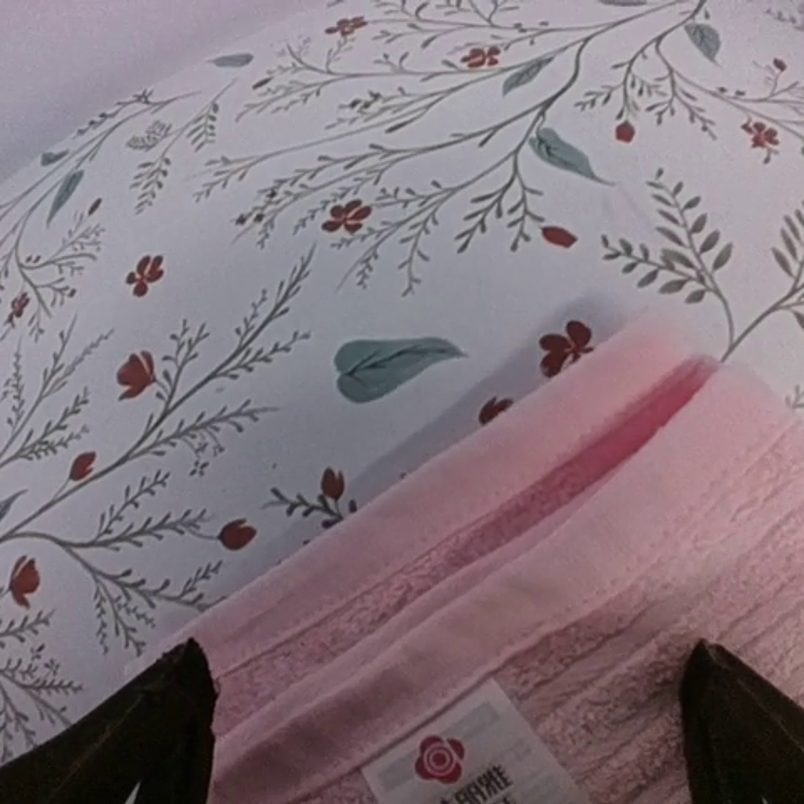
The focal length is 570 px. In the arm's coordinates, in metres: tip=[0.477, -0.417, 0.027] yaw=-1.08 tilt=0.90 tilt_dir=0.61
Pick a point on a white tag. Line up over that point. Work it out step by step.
White tag: at (474, 754)
Going straight down, the gripper lands at: (448, 683)
Offset right in the image ≈ 0.005 m
Offset up in the image ≈ -0.014 m
Image right, in the arm's axes = (cos(yaw), sin(yaw)) = (cos(-1.08), sin(-1.08)) = (0.471, -0.882)
Image up, in the arm's axes = (-sin(yaw), cos(yaw)) = (0.882, 0.471)
Move = offset right * image right + offset up * image up = 0.005 * (0.471, -0.882) + (-0.014) * (0.882, 0.471) = (-0.010, -0.011) m
Target = tip + move = (0.477, -0.417) + (-0.010, -0.011) = (0.467, -0.428) m
Length of the move = sqrt((-0.010)^2 + (-0.011)^2) = 0.015 m
Lined up before moving (within 0.02 m)? 0.015 < 0.02, so yes
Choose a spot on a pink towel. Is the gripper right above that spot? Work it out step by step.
Pink towel: at (706, 520)
Going straight down, the gripper lands at: (448, 683)
Offset right in the image ≈ 0.048 m
Offset up in the image ≈ 0.026 m
Image right, in the arm's axes = (cos(yaw), sin(yaw)) = (cos(-1.08), sin(-1.08)) = (0.471, -0.882)
Image up, in the arm's axes = (-sin(yaw), cos(yaw)) = (0.882, 0.471)
Move = offset right * image right + offset up * image up = 0.048 * (0.471, -0.882) + 0.026 * (0.882, 0.471) = (0.046, -0.030) m
Target = tip + move = (0.477, -0.417) + (0.046, -0.030) = (0.523, -0.447) m
Length of the move = sqrt(0.046^2 + (-0.030)^2) = 0.055 m
Lined up (within 0.02 m)? 0.055 >= 0.02, so no
